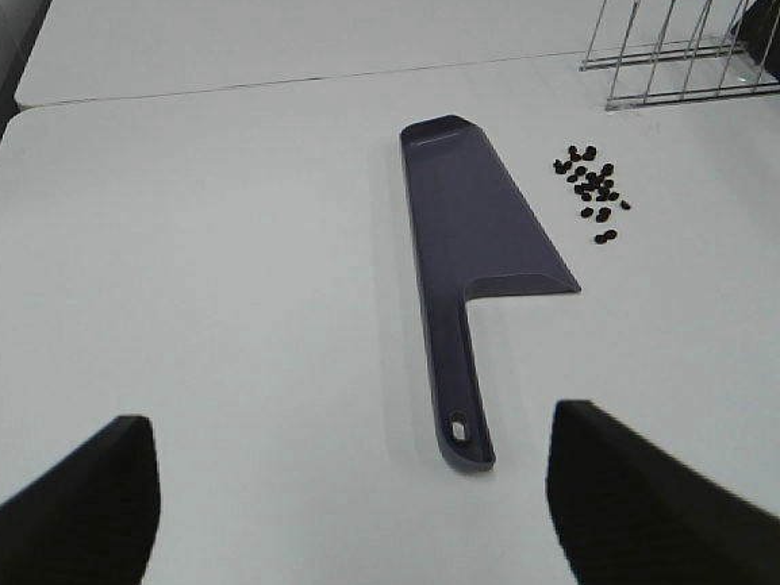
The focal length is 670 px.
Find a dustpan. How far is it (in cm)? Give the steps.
Position in the image: (484, 227)
Opposite edges: (420, 299), (575, 279)
Size in the image = sqrt((575 - 420)**2 + (299 - 279)**2) = 156 px
Actual size ~ 10.7 cm
Distance = focal length * actual size / size in the image = 670 * 10.7 / 156 = 46.0 cm
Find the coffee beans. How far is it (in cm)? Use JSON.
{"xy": [594, 188], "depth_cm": 51.9}
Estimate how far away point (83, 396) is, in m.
0.415
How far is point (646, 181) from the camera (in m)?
0.522
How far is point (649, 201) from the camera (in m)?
0.508
